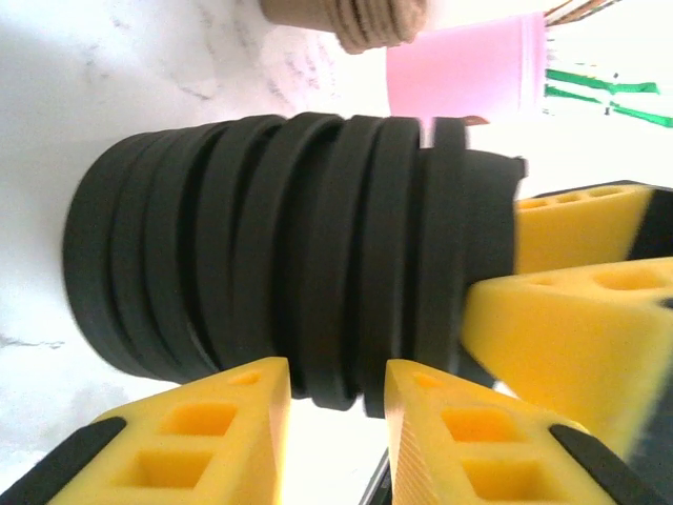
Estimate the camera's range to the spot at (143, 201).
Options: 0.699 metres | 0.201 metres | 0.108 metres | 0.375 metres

0.108 metres

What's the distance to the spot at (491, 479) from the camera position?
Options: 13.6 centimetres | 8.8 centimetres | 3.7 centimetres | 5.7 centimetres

5.7 centimetres

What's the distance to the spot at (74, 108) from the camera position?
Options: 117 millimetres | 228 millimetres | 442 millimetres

117 millimetres

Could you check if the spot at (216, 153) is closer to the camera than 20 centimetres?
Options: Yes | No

Yes

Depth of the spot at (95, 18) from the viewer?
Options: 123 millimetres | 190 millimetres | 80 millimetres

123 millimetres

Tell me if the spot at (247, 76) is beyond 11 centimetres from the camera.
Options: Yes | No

Yes

